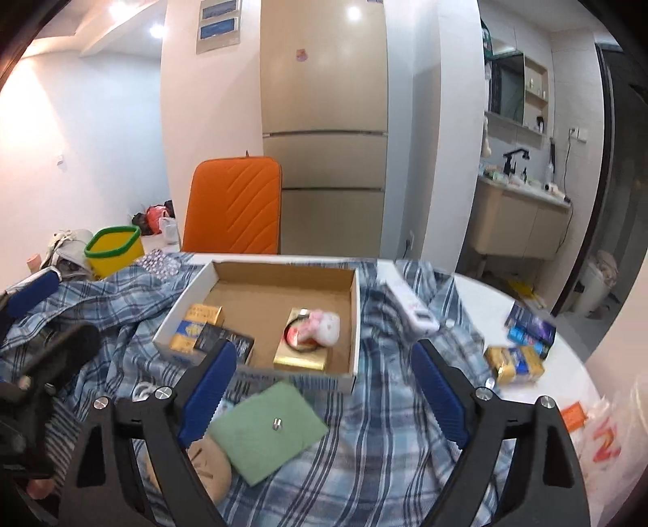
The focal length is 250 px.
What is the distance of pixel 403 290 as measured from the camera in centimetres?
36.9

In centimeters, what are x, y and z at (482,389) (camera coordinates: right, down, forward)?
(5.6, 4.1, 6.7)

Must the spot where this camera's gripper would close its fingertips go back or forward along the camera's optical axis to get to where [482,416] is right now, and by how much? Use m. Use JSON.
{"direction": "back", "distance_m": 0.073}

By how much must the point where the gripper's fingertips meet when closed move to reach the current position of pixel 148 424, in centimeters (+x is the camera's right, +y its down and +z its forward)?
(-5.5, 1.0, -7.8)

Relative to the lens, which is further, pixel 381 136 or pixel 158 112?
pixel 158 112

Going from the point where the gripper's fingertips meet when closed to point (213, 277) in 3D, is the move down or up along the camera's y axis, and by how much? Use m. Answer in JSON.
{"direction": "up", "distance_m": 0.029}

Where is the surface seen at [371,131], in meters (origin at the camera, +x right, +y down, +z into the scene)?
(0.193, -0.571, 0.870)

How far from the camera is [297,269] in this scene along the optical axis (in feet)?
1.241

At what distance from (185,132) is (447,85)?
1.582 m

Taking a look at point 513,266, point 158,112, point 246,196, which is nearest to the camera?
point 246,196

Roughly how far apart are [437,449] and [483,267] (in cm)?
183.1

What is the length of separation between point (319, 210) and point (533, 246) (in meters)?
1.337

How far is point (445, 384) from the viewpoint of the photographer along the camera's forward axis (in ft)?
0.248

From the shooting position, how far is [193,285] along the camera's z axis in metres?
0.337

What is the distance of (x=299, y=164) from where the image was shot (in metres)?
0.964

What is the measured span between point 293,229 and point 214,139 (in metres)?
0.905

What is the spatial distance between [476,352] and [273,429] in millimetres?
246

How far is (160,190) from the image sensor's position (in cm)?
267.2

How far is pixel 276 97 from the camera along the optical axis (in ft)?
2.642

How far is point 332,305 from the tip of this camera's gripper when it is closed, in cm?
23.1

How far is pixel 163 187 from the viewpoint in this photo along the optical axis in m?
2.696

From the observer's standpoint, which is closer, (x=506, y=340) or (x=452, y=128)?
(x=506, y=340)

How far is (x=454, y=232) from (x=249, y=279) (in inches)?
44.17

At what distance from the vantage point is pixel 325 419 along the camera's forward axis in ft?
0.710

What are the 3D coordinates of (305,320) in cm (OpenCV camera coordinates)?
(-2.2, 5.8, 30.4)

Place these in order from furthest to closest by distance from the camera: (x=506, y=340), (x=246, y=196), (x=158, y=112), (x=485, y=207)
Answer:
(x=158, y=112)
(x=485, y=207)
(x=246, y=196)
(x=506, y=340)
